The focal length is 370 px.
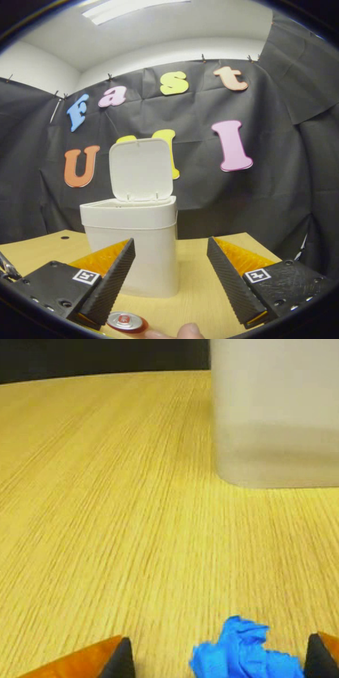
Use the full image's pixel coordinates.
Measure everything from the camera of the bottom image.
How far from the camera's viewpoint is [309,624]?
0.545 ft

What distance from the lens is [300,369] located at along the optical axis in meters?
0.21

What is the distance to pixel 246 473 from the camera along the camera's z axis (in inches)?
10.78

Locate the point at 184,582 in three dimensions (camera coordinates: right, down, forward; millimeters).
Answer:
(8, 48, 202)

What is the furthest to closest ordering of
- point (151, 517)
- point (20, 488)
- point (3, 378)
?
point (3, 378)
point (20, 488)
point (151, 517)

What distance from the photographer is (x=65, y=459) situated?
1.129 feet

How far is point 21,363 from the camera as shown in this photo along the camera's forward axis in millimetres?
669

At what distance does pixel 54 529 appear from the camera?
0.25 metres

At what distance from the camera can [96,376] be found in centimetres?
65.1

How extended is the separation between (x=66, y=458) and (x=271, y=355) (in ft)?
0.73

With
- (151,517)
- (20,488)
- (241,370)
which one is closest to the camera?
(241,370)

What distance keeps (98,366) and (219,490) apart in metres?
0.51

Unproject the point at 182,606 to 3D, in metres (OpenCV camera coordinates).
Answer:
(0.006, 0.059, 0.186)

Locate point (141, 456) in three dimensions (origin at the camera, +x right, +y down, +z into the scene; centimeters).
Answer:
(-2.8, -5.6, 34.0)

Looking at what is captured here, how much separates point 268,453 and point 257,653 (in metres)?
0.18

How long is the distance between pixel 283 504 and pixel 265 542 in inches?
2.01

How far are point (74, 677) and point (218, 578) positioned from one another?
0.360 ft

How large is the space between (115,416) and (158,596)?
0.32 metres

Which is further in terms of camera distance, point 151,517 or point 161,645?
point 151,517

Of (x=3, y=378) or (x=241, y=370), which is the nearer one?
(x=241, y=370)

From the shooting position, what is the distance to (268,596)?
0.19 meters

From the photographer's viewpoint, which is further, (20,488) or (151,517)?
(20,488)

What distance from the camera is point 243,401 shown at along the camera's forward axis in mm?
238
